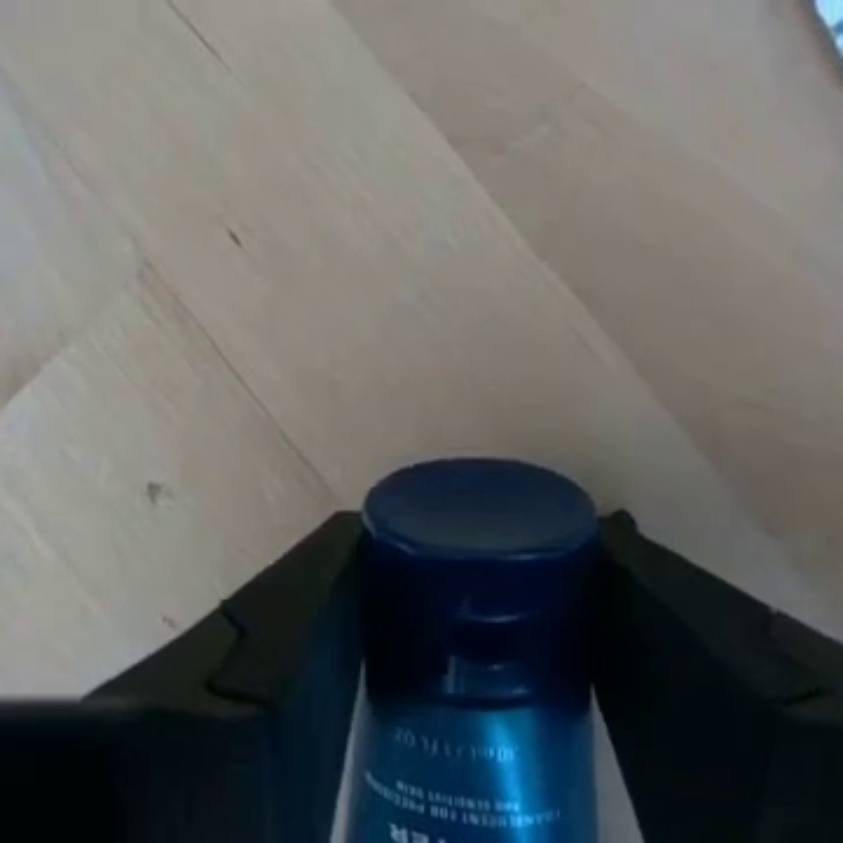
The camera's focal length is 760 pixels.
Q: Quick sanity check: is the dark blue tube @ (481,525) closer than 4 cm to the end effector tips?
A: Yes
